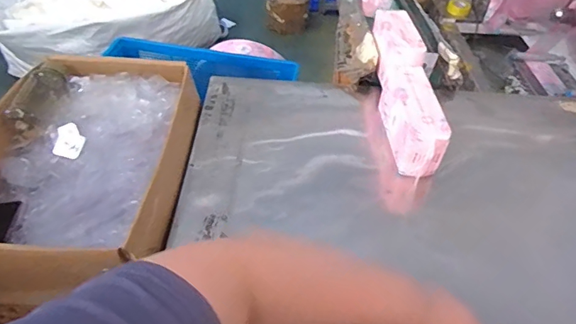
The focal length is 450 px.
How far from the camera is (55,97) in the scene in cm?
110.9

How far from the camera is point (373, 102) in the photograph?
1263 millimetres

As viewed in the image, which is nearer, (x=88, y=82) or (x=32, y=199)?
(x=32, y=199)

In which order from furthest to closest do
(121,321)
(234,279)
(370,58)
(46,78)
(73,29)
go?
(73,29), (370,58), (46,78), (234,279), (121,321)

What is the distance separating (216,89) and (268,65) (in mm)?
788

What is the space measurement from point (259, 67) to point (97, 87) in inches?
37.64

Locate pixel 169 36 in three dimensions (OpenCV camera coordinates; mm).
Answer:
(-680, -725, 2574)

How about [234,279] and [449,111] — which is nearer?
[234,279]

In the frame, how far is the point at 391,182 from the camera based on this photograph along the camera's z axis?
108.1cm

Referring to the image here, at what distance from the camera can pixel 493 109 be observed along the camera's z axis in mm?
1300

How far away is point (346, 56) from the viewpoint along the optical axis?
1.347 metres

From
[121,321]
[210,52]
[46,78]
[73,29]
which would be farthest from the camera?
[73,29]

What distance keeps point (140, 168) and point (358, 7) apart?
1.041 meters

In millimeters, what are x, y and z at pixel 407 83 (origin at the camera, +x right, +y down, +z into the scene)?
(292, -191, 1083)

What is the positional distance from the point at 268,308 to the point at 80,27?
91.82 inches

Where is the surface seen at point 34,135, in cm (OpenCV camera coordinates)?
(-59.1, -6.4, 106.7)

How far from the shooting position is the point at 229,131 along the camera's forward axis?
1.130 metres

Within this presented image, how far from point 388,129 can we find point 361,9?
671 millimetres

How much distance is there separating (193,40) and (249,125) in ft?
5.979

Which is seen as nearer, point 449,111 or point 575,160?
point 575,160

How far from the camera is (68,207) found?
3.237ft

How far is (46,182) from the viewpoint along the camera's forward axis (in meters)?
1.028

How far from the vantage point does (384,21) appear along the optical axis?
124.8 centimetres
